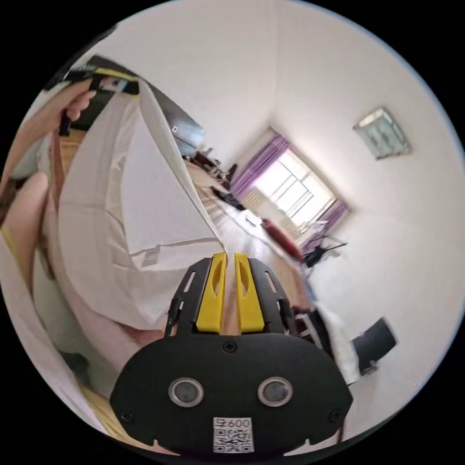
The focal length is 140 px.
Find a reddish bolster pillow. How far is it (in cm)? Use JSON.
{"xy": [278, 235], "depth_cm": 166.9}
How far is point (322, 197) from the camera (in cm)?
441.9
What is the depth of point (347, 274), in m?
2.720
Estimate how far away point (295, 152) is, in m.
4.022
